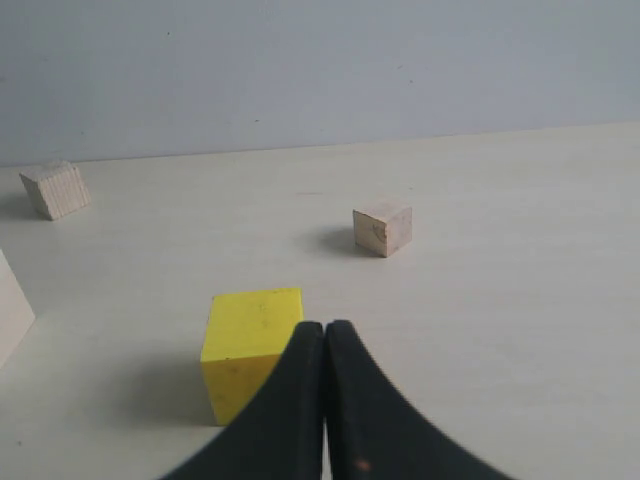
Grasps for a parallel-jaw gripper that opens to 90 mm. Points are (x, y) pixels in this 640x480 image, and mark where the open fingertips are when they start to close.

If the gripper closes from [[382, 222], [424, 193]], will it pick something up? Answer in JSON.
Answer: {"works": false, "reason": "finger_hits_object"}

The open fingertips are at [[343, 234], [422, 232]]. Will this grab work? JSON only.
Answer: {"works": true}

